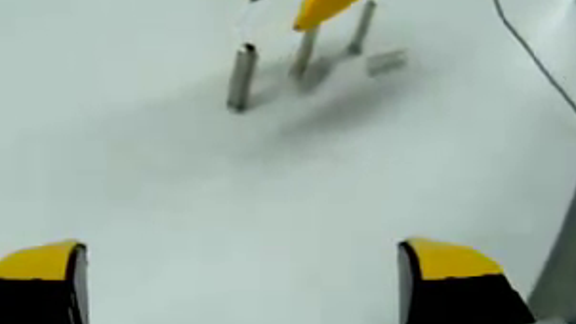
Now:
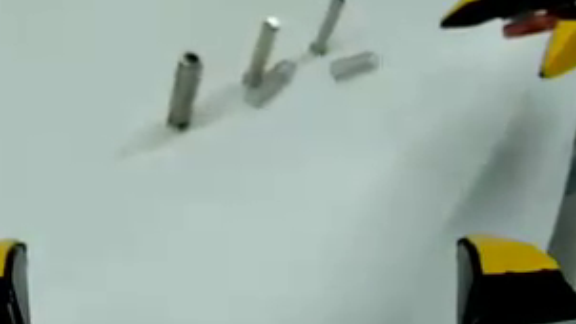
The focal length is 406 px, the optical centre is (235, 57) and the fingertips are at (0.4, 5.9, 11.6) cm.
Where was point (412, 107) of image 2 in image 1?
[440, 99]
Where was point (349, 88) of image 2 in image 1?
[384, 83]
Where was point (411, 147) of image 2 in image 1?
[439, 133]
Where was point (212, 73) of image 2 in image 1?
[266, 63]
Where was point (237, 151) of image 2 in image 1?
[285, 138]
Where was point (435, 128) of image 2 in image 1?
[461, 118]
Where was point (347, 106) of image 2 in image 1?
[382, 100]
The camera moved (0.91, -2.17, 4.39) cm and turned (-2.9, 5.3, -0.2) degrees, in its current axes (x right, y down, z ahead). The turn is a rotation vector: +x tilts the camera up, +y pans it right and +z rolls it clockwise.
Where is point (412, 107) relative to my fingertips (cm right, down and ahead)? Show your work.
Same point in image 1: (440, 99)
Lens distortion: large, but it mostly cancels out here
Corrected for the turn = (440, 99) rotated by (2.9, -5.3, 0.2) degrees = (394, 78)
Parallax in y = 78 - 107 = -29 px
Pixels from centre = 78 - 57 = 21 px
Depth = (focal length * move down - pixels from centre * move ahead) / parallax = (406 * (-2.17) - 21 * 4.39) / (-29) = (-881.02 - 92.19) / (-29) = -973.21 / (-29) = 33.6 cm
Right of the camera ~ 15.8 cm
Down from the camera ~ 4.4 cm
Offset = (right, down, depth) - fingertips = (15.8, 4.4, 33.6) - (0.4, 5.9, 11.6) = (15.4, -1.5, 22.0) cm
Between the fingers? no
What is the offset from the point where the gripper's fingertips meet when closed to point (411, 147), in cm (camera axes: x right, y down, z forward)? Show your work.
Same point in image 1: (439, 133)
Lens distortion: large, but it mostly cancels out here
Corrected for the turn = (439, 133) rotated by (2.9, -5.3, 0.2) degrees = (392, 110)
Parallax in y = 110 - 147 = -37 px
Pixels from centre = 110 - 57 = 53 px
Depth = (focal length * move down - pixels from centre * move ahead) / parallax = (406 * (-2.17) - 53 * 4.39) / (-37) = (-881.02 - 232.67) / (-37) = -1113.69 / (-37) = 30.1 cm
Right of the camera ~ 14.1 cm
Down from the camera ~ 7.2 cm
Offset = (right, down, depth) - fingertips = (14.1, 7.2, 30.1) - (0.4, 5.9, 11.6) = (13.7, 1.3, 18.5) cm
Between the fingers? no
